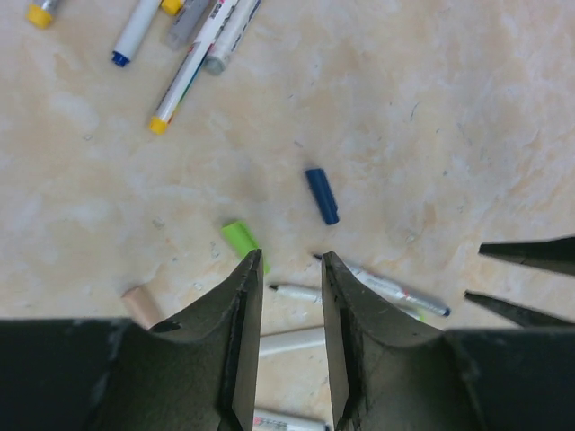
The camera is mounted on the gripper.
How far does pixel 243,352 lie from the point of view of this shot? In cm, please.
Roughly 8.9 centimeters
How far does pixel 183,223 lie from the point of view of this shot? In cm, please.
Roughly 21.9 centimeters
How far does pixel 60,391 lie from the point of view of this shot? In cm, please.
Roughly 3.1 centimeters
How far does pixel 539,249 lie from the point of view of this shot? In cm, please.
Roughly 17.6 centimeters
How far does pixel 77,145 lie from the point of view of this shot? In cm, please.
Roughly 19.6 centimeters
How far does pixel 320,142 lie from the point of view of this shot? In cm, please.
Roughly 24.9 centimeters
